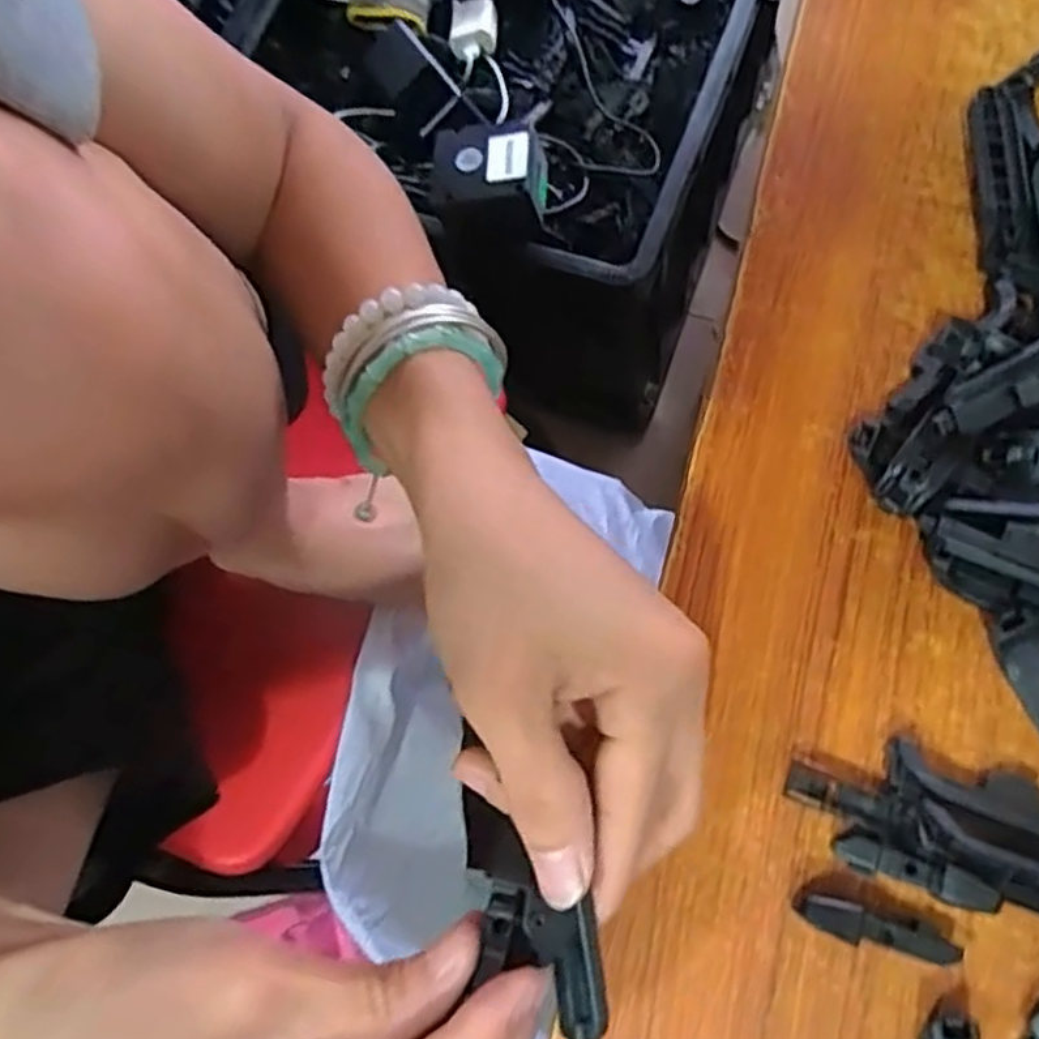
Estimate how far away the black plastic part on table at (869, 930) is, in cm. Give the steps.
Endpoints: (792, 906), (960, 949)
True size: about 5.4 cm
Size in pixels = sqrt((960 - 792)^2 + (949 - 906)^2) = 173 px
Focal length: about 850 px
Distance = focal length * true size / size in pixels = 850 * 5.4 / 173 = 26.5 cm
